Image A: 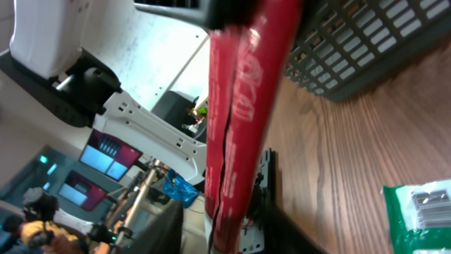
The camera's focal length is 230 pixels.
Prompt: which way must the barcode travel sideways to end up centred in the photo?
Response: left

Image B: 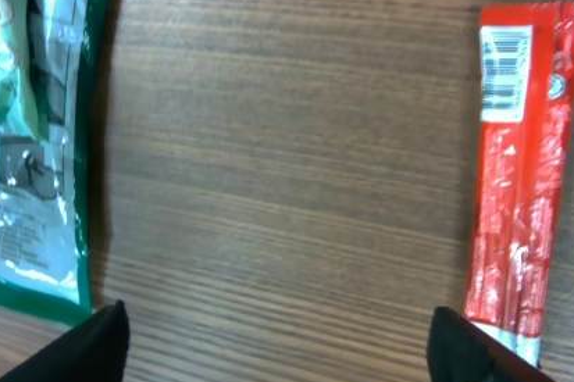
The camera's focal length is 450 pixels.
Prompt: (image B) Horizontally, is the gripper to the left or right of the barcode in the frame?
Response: left

